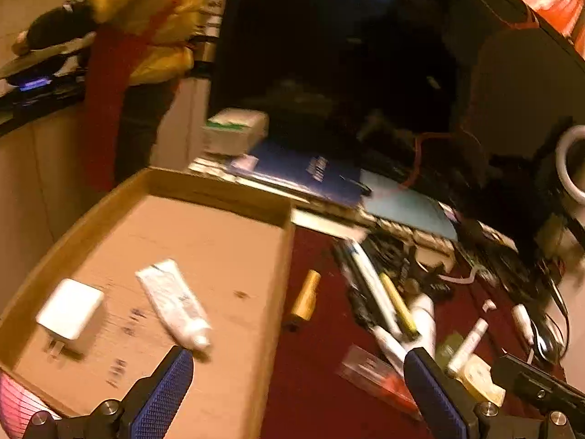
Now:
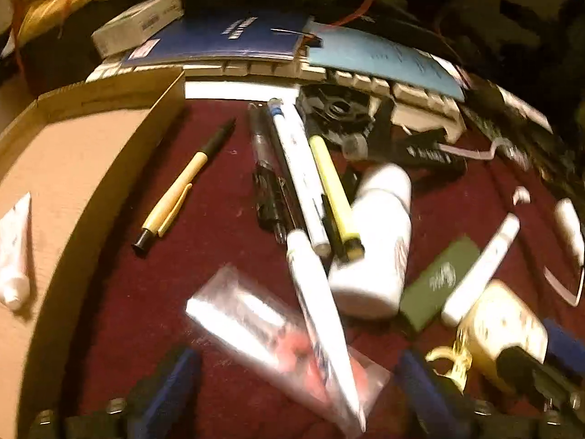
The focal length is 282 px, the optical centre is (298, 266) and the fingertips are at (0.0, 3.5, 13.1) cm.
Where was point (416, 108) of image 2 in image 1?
[427, 249]
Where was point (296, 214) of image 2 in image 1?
[378, 317]
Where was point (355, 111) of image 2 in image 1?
[399, 256]
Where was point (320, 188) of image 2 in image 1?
[390, 304]
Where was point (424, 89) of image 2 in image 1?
[432, 234]
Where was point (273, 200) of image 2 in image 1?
[364, 309]
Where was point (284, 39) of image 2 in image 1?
[349, 189]
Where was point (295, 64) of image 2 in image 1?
[356, 211]
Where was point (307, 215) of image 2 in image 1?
[387, 319]
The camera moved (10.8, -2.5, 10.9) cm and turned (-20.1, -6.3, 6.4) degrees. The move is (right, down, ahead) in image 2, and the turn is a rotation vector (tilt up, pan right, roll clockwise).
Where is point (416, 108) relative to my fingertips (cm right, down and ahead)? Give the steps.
Match in image 1: (427, 249)
Lens distortion: too large to triangulate
Estimated depth ~ 23.3 cm
Right of the camera ~ 11.9 cm
Down from the camera ~ -15.8 cm
From the fingertips = (right, down, depth) - fingertips = (11.9, -15.8, 23.3) - (0.0, 3.5, 13.1) = (11.9, -19.3, 10.2) cm
Would the fingertips close on that exact spot? no
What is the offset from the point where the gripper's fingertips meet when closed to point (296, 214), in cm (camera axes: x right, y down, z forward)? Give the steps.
Match in image 1: (378, 317)
Lens distortion: small
Without the rotation = (378, 317) rotated by (20.1, 6.3, -6.4) degrees = (413, 206)
Parallax in x = 413 - 296 = 117 px
Pixels from centre = 413 - 298 = 115 px
Depth = (focal length * move right - pixels from centre * move ahead) / parallax = (282 * 10.8 - 115 * 10.9) / 117 = (3045.6 - 1253.5) / 117 = 1792.1 / 117 = 15.3 cm
Right of the camera = (x - centre x) * depth / focal length = (296 - 298) * 15.3 / 282 = -0.1 cm
Down from the camera = (y - centre y) * depth / focal length = (214 - 266) * 15.3 / 282 = -2.8 cm
From the fingertips = (right, down, depth) - fingertips = (-0.1, -2.8, 15.3) - (0.0, 3.5, 13.1) = (-0.1, -6.3, 2.2) cm
Would the fingertips close on that exact spot? no
